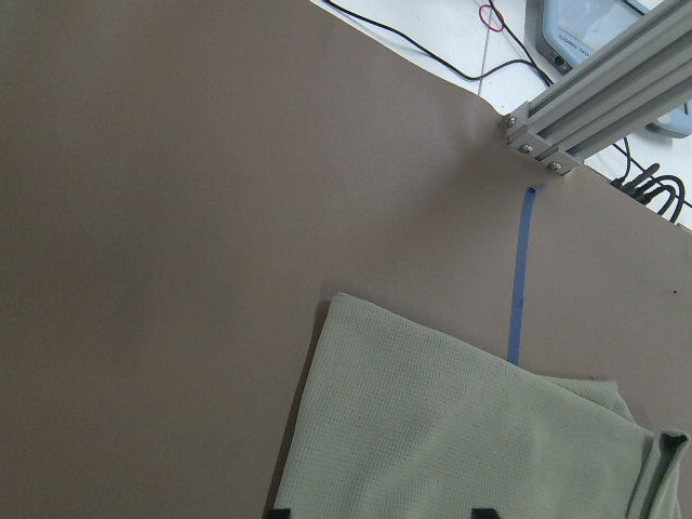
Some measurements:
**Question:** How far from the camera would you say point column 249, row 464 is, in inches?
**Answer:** approximately 10.1 in

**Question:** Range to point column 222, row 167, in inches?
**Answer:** approximately 11.9 in

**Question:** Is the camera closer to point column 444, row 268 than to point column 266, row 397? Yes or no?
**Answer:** no

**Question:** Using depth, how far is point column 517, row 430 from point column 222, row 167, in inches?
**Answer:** approximately 10.1 in

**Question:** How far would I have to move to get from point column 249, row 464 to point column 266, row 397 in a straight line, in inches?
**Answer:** approximately 1.4 in

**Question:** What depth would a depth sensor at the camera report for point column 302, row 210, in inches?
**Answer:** approximately 12.5 in

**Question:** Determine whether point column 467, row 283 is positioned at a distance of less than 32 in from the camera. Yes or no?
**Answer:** yes

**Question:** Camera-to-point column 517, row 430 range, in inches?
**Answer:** approximately 13.2 in

